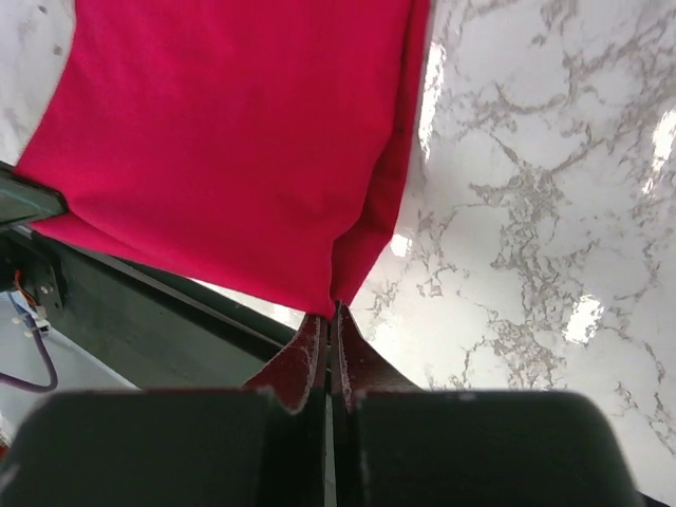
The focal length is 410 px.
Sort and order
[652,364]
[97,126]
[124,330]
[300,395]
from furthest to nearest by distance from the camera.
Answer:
1. [124,330]
2. [97,126]
3. [652,364]
4. [300,395]

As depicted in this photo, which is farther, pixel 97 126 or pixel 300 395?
pixel 97 126

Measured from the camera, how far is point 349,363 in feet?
0.294

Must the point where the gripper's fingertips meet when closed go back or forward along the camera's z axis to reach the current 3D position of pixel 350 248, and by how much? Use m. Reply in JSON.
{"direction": "forward", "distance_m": 0.033}

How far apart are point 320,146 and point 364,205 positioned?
1.28 inches

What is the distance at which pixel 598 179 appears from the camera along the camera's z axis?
143 millimetres

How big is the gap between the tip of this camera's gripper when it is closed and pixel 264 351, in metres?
0.143

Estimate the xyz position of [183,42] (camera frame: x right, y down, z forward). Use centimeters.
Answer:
(-7.6, -10.5, 20.4)

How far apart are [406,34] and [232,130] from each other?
8.9cm

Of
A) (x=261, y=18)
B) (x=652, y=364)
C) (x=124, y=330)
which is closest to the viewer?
(x=652, y=364)

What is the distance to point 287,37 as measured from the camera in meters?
0.176

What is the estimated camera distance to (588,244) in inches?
5.99

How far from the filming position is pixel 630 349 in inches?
6.20

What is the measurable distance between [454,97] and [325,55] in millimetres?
56

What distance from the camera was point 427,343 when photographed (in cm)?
20.6

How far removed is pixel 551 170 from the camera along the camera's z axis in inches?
5.91

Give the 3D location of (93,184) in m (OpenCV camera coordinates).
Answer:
(-0.134, -0.039, 0.226)

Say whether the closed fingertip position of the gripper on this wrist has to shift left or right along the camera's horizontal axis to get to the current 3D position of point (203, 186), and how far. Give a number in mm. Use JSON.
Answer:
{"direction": "left", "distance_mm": 63}

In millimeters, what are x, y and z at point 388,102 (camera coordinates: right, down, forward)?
(21, -61, 166)

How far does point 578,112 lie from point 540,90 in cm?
1.5

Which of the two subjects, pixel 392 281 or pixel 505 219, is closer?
pixel 505 219

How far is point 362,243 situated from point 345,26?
8.9cm

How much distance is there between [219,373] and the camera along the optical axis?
314 millimetres

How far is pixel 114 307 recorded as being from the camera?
0.367 metres

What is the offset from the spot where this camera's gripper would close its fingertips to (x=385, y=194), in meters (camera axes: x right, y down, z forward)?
(0.024, -0.047, 0.034)

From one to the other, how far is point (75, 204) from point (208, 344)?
5.25 inches
